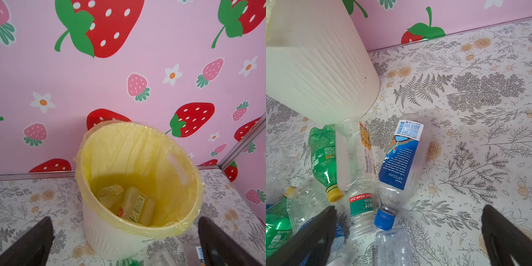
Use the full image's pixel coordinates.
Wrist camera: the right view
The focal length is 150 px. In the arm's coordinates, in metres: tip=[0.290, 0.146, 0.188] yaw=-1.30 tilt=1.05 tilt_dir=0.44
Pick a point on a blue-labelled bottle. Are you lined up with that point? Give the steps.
Blue-labelled bottle: at (404, 158)
Where the gripper would land, going straight down: (439, 223)
Error right in the picture: about -0.039 m
Error up in the picture: about 0.081 m
Picture right, in the arm's axes = (cos(yaw), sin(yaw)) = (cos(-1.30), sin(-1.30)) = (0.267, -0.964)
Picture up, in the arm's axes = (-sin(yaw), cos(yaw)) = (0.964, 0.267)
Move = error right * picture right + error up * picture up = -0.039 * (0.267, -0.964) + 0.081 * (0.964, 0.267) = (0.068, 0.059) m
Goal = tip + move = (0.290, 0.146) + (0.068, 0.059) = (0.358, 0.205) m
Distance to move = sqrt(0.068^2 + 0.059^2) = 0.090 m
Lined up (within 0.02 m)? 0.090 >= 0.02, so no
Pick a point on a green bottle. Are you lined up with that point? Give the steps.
Green bottle: at (322, 156)
Where the gripper would land, going straight down: (439, 223)
Error right in the picture: about -0.212 m
Error up in the picture: about 0.109 m
Picture right, in the arm's axes = (cos(yaw), sin(yaw)) = (cos(-1.30), sin(-1.30)) = (0.267, -0.964)
Picture up, in the arm's axes = (-sin(yaw), cos(yaw)) = (0.964, 0.267)
Move = error right * picture right + error up * picture up = -0.212 * (0.267, -0.964) + 0.109 * (0.964, 0.267) = (0.048, 0.233) m
Goal = tip + move = (0.290, 0.146) + (0.048, 0.233) = (0.338, 0.379) m
Distance to move = sqrt(0.048^2 + 0.233^2) = 0.238 m
Lined up (within 0.02 m)? 0.238 >= 0.02, so no
